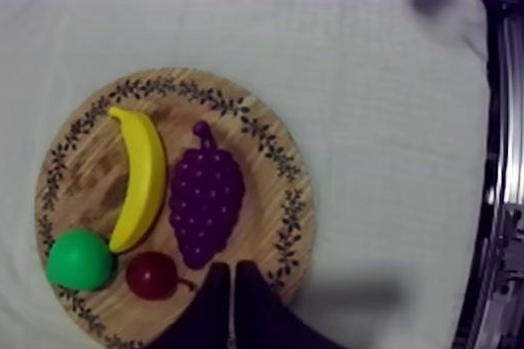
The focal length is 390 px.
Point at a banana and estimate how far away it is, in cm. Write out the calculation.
Pixel: (140, 137)
Edge pixels: (137, 112), (137, 242)
Apparent size = 242 - 112 = 130 px
Actual size ≈ 13.5 cm
Depth = focal length × actual size / apparent size = 390 × 13.5 / 130 = 40.5 cm
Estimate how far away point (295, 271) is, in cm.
36.7
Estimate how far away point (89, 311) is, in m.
0.426
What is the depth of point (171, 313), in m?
0.406
